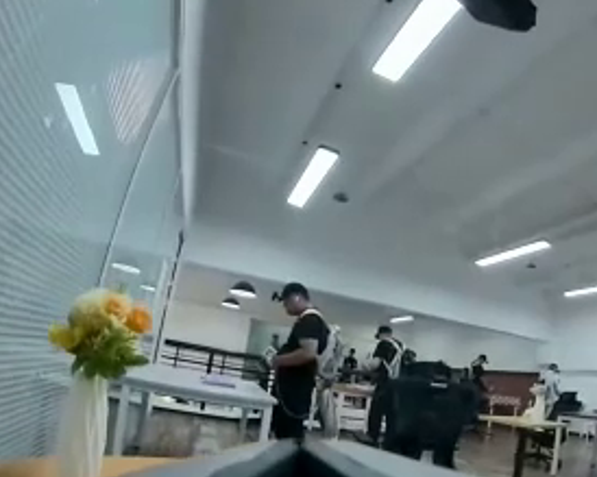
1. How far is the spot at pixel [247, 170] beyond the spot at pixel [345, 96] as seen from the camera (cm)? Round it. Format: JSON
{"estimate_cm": 145}
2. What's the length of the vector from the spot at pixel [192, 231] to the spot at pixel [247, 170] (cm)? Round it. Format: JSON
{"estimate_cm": 121}
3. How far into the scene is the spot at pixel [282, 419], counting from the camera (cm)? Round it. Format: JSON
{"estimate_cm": 210}
